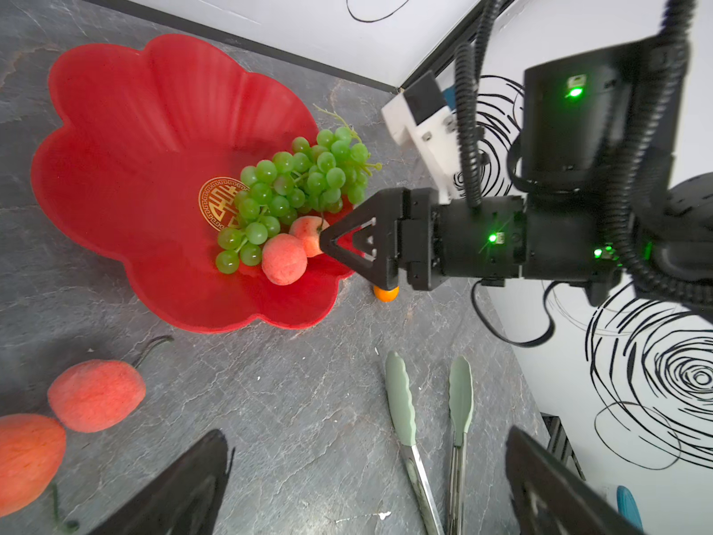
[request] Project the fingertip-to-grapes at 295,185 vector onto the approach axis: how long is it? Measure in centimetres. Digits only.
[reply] 24.0
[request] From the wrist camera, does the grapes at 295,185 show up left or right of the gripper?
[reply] left
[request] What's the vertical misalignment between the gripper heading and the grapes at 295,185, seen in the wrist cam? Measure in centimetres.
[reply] 2.6 up
